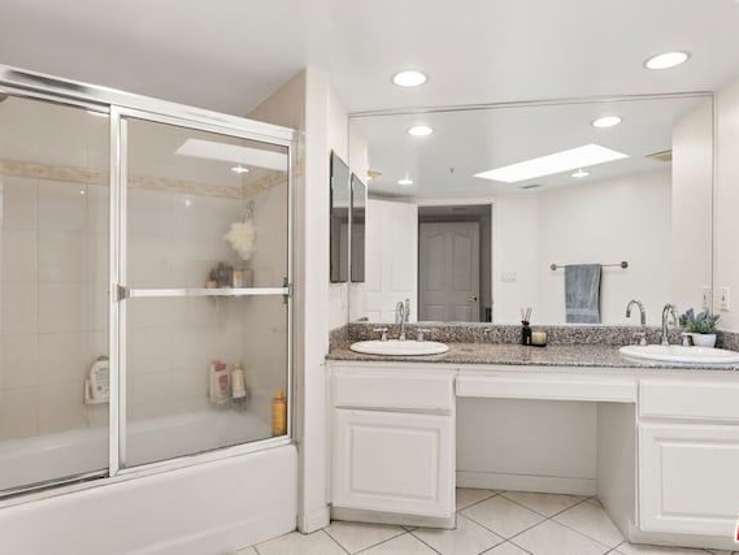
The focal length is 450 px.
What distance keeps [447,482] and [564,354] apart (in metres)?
0.84

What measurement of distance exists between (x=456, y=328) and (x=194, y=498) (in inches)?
61.0

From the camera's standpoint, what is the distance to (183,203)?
2.15 m

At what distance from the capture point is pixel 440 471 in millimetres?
2017

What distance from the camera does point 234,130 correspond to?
81.8 inches

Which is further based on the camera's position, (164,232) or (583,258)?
(583,258)

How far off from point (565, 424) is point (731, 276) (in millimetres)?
1118

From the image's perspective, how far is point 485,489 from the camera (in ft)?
8.25

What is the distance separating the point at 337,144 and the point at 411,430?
150 centimetres

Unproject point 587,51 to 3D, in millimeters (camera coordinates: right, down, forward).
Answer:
(928, -961, 1867)

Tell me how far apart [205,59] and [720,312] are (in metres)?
2.79

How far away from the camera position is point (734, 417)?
181 centimetres

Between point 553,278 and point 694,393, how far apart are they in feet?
2.91

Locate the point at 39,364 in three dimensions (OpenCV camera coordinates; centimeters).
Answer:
(-164, 43, 226)

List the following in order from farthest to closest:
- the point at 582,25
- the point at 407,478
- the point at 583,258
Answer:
the point at 583,258
the point at 407,478
the point at 582,25

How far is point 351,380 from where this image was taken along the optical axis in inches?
83.7

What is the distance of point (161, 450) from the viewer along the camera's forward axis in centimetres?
193

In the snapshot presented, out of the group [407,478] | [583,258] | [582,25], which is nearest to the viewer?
[582,25]

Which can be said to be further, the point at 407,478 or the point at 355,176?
the point at 355,176

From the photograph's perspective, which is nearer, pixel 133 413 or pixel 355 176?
pixel 133 413

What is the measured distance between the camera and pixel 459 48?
1864mm

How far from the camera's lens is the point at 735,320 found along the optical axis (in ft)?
6.89

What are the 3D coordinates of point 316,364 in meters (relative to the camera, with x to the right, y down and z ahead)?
(-0.25, 0.42, 2.13)
